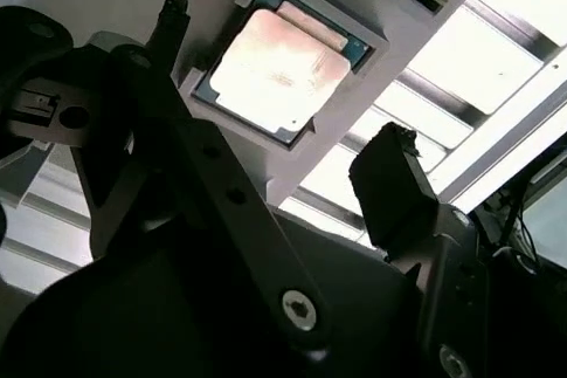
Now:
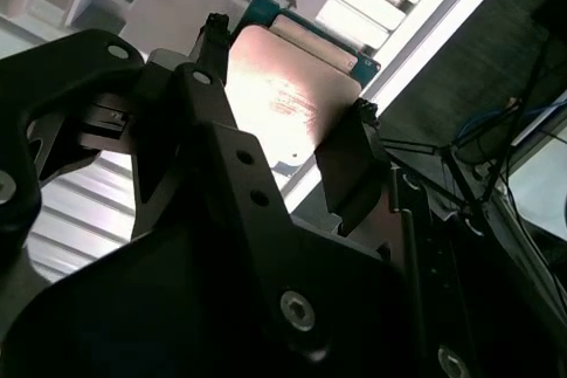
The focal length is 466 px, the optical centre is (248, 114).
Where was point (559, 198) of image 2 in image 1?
out of view
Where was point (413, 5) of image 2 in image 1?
[485, 116]
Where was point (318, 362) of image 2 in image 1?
on the gripper
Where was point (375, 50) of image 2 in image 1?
[425, 172]
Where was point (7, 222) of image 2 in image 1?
on the gripper
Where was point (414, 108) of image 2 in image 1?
hidden
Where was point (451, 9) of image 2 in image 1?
[541, 123]
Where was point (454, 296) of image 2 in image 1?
on the gripper
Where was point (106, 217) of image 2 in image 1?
hidden
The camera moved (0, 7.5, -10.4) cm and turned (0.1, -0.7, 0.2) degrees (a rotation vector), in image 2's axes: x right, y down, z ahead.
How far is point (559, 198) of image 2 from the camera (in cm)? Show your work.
Same point in image 1: out of view, so can't triangulate
Depth by eye ≈ 132.3 cm
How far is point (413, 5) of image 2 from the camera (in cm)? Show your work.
Same point in image 1: (485, 116)
Lens distortion: small
With the camera's turn undone = (485, 116) rotated by (-0.1, 0.7, -0.2) degrees = (492, 116)
Disparity in y = 116 - 5 = 111 px
Pixels from centre = 116 - 114 = 2 px
Depth = (focal length · move down - pixels from centre · move ahead) / disparity = (466 · 7.5 - 2 · (-10.4)) / 111 = (3495 - (-20.8)) / 111 = 3515.8 / 111 = 31.7 cm
